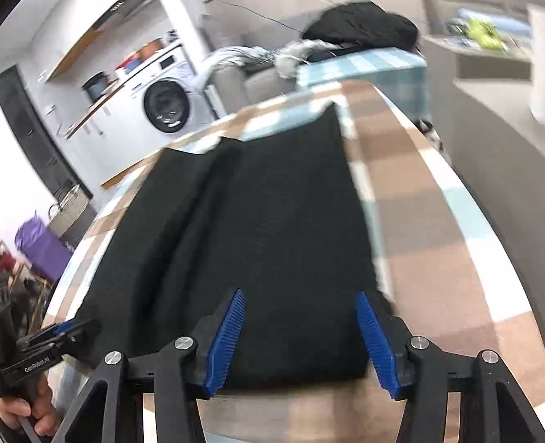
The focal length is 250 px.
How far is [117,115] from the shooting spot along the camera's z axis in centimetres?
206.5

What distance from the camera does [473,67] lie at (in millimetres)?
384

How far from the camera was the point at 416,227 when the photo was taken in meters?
0.16

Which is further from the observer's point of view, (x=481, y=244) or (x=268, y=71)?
(x=268, y=71)

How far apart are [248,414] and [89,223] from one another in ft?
6.02

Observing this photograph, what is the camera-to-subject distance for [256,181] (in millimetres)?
272

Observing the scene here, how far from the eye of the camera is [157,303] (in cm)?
20.2

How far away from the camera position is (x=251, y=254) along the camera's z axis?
0.20 meters

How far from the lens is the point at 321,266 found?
0.553 ft

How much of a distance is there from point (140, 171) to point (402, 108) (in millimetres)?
1012

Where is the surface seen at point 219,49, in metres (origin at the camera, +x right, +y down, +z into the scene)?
(-0.446, -1.342, 1.585)

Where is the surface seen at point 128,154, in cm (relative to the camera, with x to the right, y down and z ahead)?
(-163.4, -75.6, 241.0)

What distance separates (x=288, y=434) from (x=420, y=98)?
1.14m

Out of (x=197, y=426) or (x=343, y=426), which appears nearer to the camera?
(x=197, y=426)

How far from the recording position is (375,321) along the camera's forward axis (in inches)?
3.25

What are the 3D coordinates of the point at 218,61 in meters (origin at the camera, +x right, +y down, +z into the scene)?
(-0.419, -1.147, 1.509)

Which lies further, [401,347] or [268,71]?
[268,71]

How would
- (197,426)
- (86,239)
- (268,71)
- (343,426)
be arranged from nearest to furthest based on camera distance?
(197,426) → (343,426) → (86,239) → (268,71)

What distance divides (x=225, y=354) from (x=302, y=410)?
0.233 ft

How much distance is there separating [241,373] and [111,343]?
5.56 inches

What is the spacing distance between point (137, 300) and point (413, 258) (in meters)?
0.23

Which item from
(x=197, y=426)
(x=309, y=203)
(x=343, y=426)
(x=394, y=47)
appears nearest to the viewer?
(x=197, y=426)

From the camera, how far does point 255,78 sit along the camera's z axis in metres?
1.60
